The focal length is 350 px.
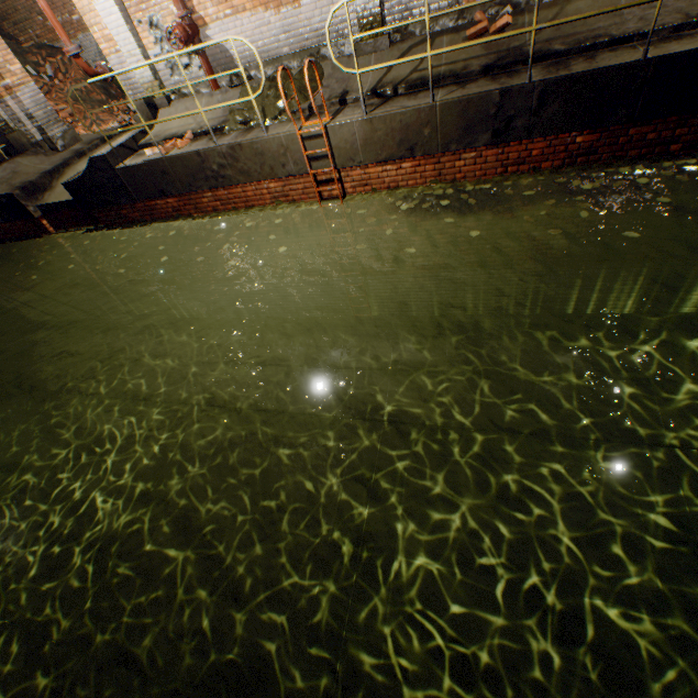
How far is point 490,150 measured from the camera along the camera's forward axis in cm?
536

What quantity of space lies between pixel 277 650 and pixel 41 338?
43.2 ft

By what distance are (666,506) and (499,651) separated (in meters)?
3.45

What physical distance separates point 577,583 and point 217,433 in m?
7.68

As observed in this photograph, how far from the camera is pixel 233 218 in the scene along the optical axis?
7397 millimetres

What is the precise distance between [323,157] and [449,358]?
4801mm

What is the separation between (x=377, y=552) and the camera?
6.10 meters

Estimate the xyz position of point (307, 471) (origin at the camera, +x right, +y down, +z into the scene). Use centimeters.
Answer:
(-91, 263, 759)

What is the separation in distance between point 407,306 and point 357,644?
20.7ft

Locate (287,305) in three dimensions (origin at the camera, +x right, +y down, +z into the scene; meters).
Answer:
(-1.60, -1.14, 9.09)

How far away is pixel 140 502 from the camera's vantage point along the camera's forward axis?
7.85m

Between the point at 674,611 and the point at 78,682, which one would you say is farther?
the point at 78,682

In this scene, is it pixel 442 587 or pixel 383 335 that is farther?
pixel 383 335

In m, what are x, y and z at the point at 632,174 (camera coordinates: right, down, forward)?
(4.18, -2.58, 5.19)

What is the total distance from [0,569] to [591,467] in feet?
40.3

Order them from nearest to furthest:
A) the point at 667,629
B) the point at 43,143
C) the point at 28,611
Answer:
the point at 667,629
the point at 28,611
the point at 43,143

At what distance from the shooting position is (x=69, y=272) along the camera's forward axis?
1012 centimetres

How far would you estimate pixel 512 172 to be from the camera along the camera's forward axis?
5529mm

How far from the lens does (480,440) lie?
697 cm

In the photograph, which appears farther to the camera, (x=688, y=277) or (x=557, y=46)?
(x=688, y=277)

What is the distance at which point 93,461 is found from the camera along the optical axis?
362 inches

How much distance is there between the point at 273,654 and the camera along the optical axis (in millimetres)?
5599

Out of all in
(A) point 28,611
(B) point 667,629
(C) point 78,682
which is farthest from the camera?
(A) point 28,611
